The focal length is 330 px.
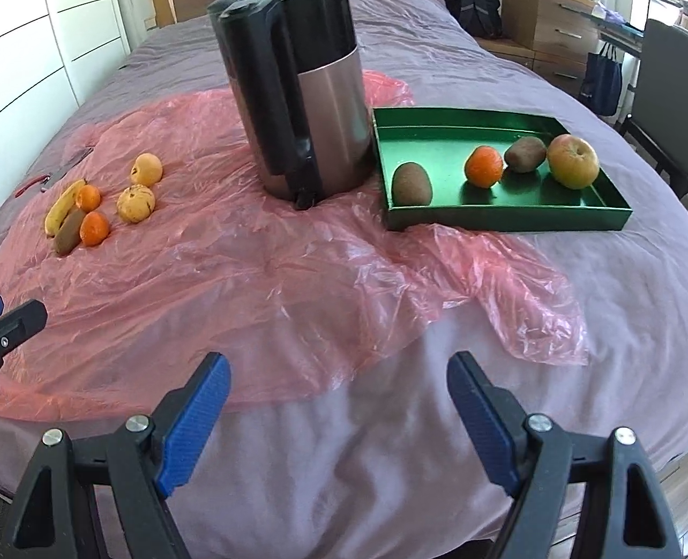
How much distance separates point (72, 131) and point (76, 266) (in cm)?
68.6

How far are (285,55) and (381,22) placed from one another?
110.4 centimetres

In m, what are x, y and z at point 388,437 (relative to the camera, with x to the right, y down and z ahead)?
(0.030, 0.105, 0.200)

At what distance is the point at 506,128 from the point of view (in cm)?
41.6

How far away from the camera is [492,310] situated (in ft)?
0.747

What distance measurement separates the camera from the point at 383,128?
1.404ft

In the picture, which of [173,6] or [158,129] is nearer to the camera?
[158,129]

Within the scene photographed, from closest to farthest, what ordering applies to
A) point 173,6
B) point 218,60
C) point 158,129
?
point 158,129
point 218,60
point 173,6

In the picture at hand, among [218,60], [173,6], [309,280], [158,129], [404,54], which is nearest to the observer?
[309,280]

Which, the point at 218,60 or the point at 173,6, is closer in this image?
the point at 218,60

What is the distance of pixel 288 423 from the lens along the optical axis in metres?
0.208

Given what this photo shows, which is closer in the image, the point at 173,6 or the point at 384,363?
the point at 384,363

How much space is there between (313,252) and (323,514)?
0.205 metres

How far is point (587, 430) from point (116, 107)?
1.121 metres

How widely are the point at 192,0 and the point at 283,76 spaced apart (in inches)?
71.44

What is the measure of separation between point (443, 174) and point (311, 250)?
0.188 meters

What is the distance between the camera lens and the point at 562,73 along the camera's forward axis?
4.153 ft

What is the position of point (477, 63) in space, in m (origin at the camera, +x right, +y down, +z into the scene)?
(0.346, -0.545, 0.658)

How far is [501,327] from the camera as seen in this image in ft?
0.725

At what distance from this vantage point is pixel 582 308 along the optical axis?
0.226 metres

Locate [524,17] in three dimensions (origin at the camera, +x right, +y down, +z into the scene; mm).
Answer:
(978, -1377, 1138)

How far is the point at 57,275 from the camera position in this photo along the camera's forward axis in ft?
0.999

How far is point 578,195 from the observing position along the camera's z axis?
323 mm
